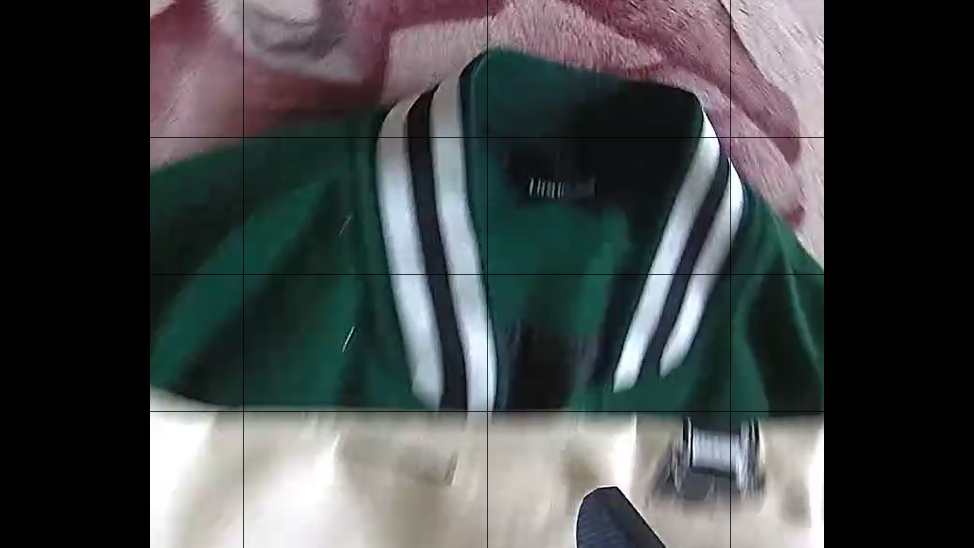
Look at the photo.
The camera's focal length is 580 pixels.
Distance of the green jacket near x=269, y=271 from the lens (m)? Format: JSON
{"result_m": 0.219}
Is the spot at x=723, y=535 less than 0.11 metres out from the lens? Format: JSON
{"result": false}
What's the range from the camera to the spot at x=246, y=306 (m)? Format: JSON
{"result_m": 0.213}
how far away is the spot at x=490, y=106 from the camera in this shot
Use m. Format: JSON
{"result_m": 0.250}
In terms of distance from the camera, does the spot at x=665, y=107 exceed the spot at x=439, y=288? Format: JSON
{"result": true}
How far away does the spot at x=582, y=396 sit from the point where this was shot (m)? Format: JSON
{"result_m": 0.234}
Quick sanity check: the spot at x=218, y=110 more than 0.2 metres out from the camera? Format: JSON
{"result": true}
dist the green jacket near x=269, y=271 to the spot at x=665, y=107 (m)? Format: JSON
{"result_m": 0.204}
